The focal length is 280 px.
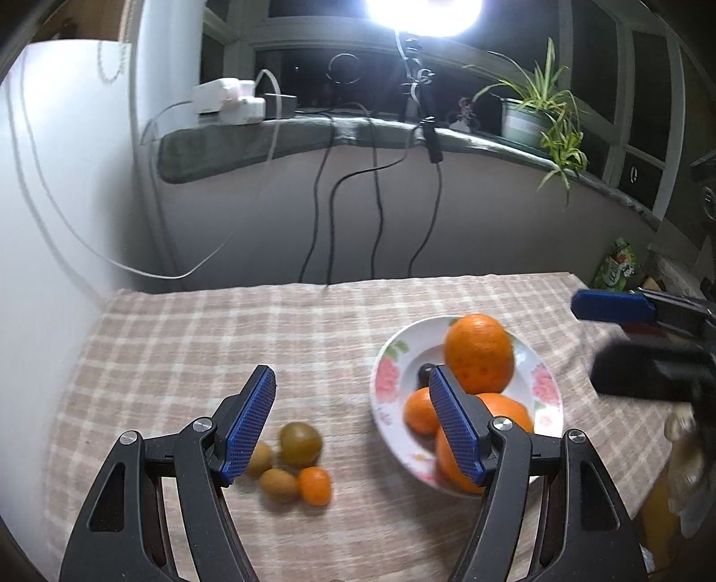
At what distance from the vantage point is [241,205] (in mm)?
402

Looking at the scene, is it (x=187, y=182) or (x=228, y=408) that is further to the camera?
(x=187, y=182)

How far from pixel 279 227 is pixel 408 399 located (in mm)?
347

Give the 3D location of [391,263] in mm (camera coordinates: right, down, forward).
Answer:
(73, -61, 509)

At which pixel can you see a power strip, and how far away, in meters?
[228, 101], 0.280 meters

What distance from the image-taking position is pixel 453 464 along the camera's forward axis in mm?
132

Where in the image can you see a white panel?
[89,164]

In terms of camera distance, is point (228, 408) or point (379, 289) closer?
point (228, 408)

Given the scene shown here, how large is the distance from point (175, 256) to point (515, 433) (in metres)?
0.548

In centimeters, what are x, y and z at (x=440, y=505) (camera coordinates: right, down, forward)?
(6.3, 14.9, 14.8)

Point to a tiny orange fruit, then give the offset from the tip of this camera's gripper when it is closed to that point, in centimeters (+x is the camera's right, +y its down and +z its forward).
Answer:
[315, 485], offset (-2.4, 8.7, 1.5)

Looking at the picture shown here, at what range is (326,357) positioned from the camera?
10.14 inches

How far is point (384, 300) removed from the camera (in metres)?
0.331

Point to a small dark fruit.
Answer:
[424,371]

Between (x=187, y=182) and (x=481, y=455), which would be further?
(x=187, y=182)

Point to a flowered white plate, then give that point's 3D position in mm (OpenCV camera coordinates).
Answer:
(389, 358), at (31, 52, 225)

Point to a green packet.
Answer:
[619,264]

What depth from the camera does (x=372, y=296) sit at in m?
0.334

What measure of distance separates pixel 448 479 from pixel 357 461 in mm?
69

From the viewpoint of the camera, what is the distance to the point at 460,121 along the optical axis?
873 mm

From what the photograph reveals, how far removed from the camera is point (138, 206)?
0.346 metres

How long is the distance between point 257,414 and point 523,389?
0.236 meters

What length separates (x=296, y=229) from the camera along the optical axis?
0.441 metres
